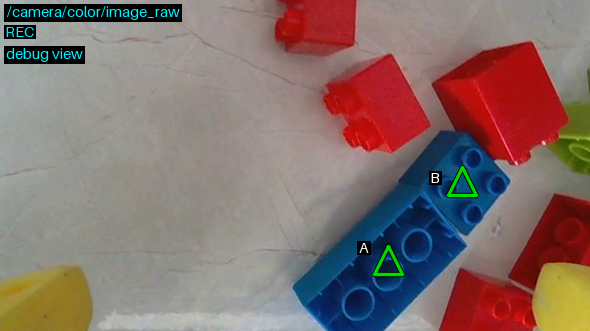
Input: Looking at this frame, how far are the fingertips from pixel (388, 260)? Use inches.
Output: 3.6
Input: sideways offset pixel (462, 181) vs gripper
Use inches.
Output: 2.5 right
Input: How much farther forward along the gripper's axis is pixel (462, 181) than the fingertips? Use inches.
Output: 3.4
